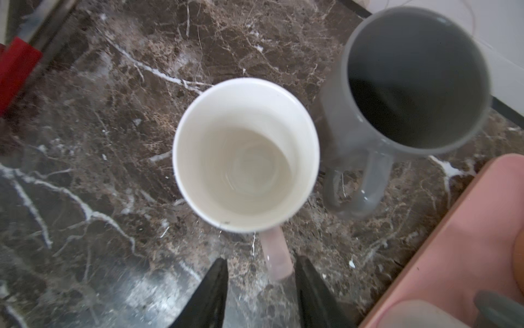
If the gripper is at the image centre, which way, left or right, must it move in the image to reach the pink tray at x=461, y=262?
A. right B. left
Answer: A. right
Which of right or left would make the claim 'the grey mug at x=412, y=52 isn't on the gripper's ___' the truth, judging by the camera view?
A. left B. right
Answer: A. left
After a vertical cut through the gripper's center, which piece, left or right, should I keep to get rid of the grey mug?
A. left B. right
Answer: A. left
